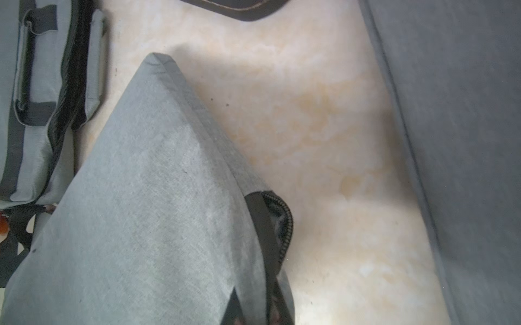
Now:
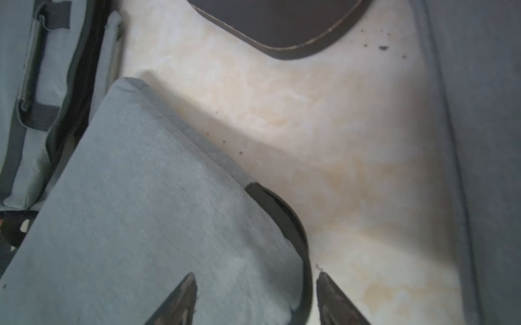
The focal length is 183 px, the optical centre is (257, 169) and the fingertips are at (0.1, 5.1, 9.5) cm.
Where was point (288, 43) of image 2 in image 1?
[253, 3]
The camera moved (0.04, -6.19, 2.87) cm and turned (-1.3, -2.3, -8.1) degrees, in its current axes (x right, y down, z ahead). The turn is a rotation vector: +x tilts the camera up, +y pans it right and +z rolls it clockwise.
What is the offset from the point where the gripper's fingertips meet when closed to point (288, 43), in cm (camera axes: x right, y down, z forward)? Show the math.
Match in image 1: (253, 3)
Lens distortion: small, but non-square pixels can throw off triangulation
Estimated depth ~ 15.3 cm
Right of the camera ~ 2.6 cm
Down from the camera ~ -9.9 cm
From the fingertips = (right, down, depth) - fingertips = (2.6, -9.9, 15.3) - (0.1, 5.1, 9.5) = (2.5, -15.0, 5.8) cm
Between the fingers? no
